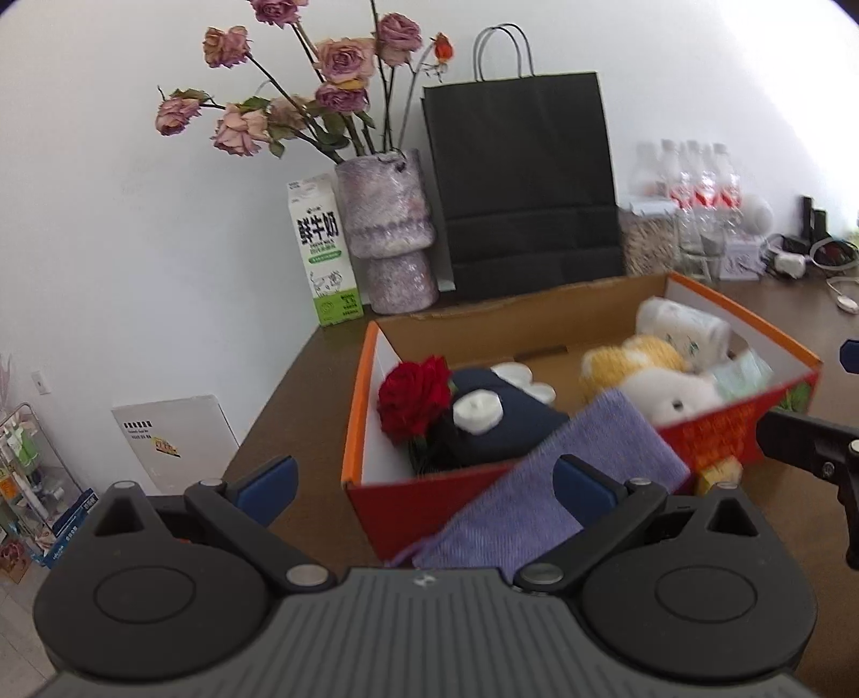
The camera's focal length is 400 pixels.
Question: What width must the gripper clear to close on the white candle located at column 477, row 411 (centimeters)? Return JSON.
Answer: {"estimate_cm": 3.0}

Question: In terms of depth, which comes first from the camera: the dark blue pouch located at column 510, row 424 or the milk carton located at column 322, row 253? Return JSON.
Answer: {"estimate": "dark blue pouch"}

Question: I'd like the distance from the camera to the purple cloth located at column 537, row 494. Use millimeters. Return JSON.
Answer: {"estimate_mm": 178}

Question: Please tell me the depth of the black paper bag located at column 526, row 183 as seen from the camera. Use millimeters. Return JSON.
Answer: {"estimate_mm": 512}

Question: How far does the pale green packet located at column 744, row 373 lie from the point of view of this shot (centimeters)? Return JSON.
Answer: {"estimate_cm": 21.9}

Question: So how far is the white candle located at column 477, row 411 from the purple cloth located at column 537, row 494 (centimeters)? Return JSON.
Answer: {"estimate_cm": 6.4}

